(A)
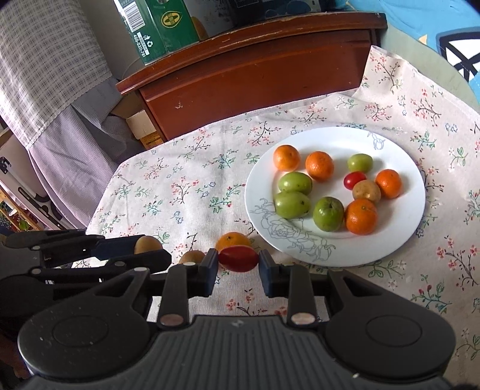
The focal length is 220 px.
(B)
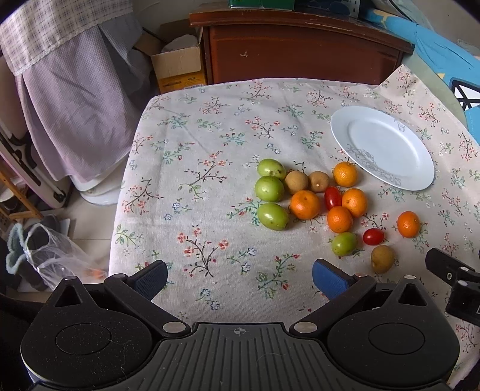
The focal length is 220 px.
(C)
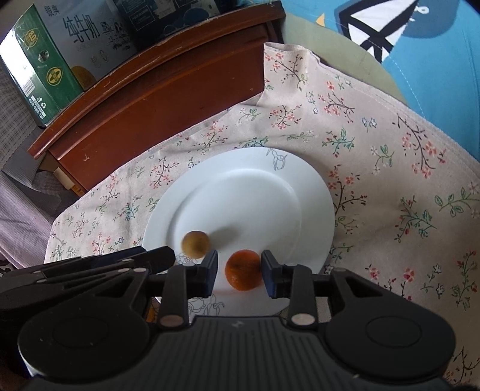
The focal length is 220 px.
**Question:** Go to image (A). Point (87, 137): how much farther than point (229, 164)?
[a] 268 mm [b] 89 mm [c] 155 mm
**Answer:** c

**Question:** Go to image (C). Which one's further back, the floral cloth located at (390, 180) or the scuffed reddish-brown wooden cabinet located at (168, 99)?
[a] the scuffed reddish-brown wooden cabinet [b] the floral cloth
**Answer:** a

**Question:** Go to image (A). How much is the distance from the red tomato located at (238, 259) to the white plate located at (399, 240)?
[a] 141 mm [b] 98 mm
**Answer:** a

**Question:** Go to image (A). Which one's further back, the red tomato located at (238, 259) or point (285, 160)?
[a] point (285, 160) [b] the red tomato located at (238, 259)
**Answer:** a

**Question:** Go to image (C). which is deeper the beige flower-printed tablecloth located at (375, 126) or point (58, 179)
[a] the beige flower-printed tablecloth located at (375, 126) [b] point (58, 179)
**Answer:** b

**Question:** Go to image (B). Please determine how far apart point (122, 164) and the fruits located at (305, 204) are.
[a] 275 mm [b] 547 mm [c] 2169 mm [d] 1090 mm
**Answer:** b

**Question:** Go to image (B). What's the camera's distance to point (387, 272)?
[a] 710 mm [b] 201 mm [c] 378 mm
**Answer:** b

